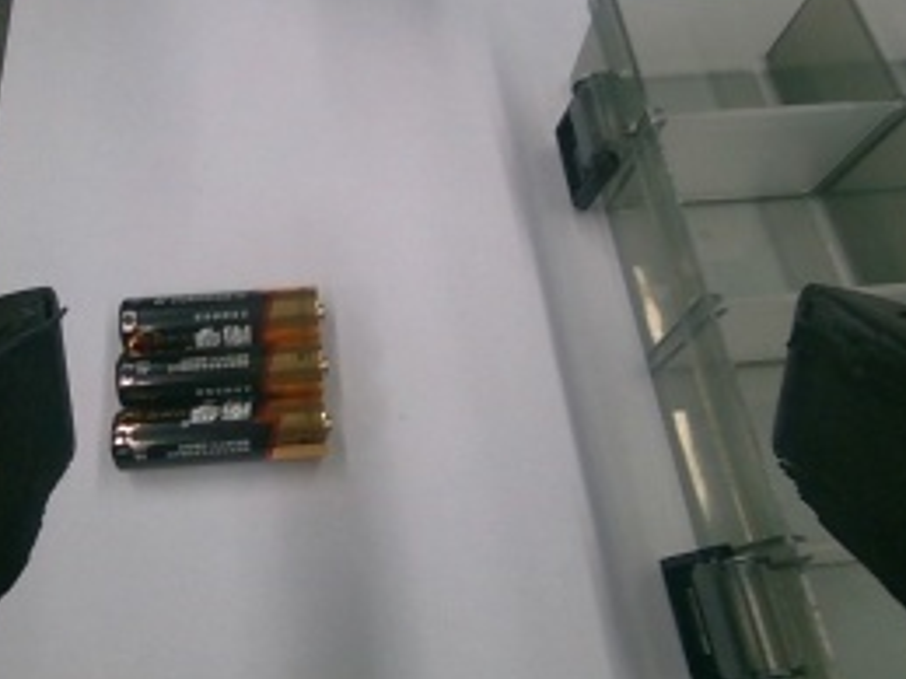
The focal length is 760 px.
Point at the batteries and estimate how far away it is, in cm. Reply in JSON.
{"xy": [218, 376], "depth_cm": 17.9}
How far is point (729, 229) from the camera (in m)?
0.213
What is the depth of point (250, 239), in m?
0.210
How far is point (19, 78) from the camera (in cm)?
23.5
